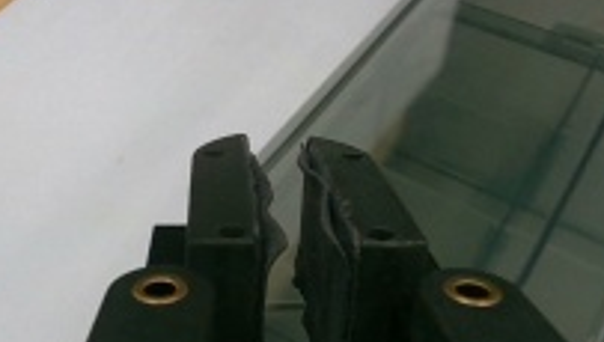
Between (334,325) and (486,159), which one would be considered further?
(486,159)

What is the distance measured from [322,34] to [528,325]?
0.272 m

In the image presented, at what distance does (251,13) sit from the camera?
34.2cm

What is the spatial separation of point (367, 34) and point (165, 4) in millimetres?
108

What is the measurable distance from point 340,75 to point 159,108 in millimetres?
86

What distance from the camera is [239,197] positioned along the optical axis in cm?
9.4

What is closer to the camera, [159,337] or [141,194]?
[159,337]

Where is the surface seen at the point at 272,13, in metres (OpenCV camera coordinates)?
(-0.017, -0.081, 0.342)

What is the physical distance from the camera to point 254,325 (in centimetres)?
8.5

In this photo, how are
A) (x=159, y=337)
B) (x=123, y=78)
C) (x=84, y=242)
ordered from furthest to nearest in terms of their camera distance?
1. (x=123, y=78)
2. (x=84, y=242)
3. (x=159, y=337)

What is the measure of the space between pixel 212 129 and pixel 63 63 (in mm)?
90

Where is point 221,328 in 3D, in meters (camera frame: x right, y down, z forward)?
(-0.011, 0.021, 0.083)

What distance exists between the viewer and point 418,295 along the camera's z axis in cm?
7.9

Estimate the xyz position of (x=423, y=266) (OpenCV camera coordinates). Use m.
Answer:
(0.016, 0.012, 0.085)

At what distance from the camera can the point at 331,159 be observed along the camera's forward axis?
0.108 meters

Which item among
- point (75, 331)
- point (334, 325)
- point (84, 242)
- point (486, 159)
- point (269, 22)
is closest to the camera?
point (334, 325)

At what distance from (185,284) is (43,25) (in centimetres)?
29.8

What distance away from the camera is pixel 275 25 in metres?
0.336

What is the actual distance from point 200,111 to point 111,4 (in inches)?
3.91

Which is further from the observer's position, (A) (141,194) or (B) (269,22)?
(B) (269,22)

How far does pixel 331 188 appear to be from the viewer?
0.325ft

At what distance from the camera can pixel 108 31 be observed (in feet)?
1.083

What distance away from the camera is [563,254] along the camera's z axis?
243mm
